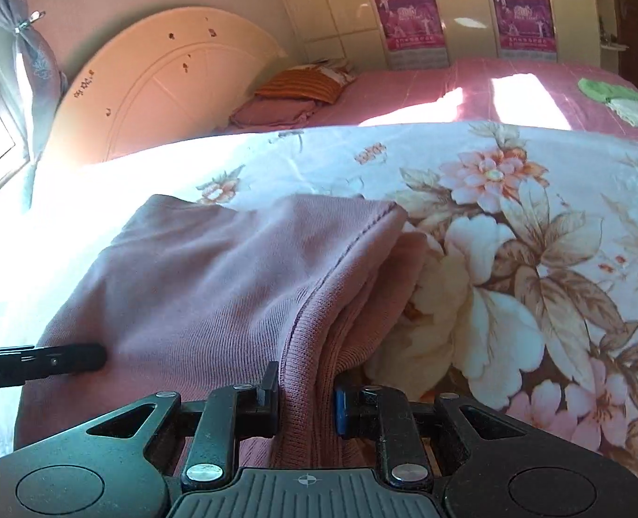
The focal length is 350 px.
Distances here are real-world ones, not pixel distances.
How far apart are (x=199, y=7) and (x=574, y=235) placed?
1717 mm

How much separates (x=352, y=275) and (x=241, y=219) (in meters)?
0.10

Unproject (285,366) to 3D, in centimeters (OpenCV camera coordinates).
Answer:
(-1.1, 3.7, 11.5)

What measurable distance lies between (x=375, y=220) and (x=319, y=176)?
172 mm

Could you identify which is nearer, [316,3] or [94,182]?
[94,182]

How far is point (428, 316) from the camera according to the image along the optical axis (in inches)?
6.95

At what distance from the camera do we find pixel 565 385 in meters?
0.12

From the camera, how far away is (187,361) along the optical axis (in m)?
0.15

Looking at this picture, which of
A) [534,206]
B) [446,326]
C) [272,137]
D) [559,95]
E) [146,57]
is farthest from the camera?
[146,57]

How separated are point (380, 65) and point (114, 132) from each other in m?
1.81

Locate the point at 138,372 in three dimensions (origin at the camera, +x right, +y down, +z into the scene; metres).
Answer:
(-0.092, 0.056, 0.154)

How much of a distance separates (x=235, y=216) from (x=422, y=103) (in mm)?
1213

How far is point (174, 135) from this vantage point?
48.56 inches

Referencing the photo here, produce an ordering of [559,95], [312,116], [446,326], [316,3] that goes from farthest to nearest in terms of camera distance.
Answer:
1. [316,3]
2. [312,116]
3. [559,95]
4. [446,326]

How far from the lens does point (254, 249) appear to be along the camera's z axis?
7.04 inches

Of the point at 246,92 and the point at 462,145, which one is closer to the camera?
the point at 462,145

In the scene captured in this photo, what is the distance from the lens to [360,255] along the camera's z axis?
14.5 centimetres

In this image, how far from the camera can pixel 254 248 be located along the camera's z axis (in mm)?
180

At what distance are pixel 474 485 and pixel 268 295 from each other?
0.397 ft

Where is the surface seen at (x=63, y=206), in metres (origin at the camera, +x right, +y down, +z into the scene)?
(-0.476, -0.110, 0.522)

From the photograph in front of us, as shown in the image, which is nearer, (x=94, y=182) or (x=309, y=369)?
(x=309, y=369)

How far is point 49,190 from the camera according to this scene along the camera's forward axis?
775 mm

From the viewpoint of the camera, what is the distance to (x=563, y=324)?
14.6 cm
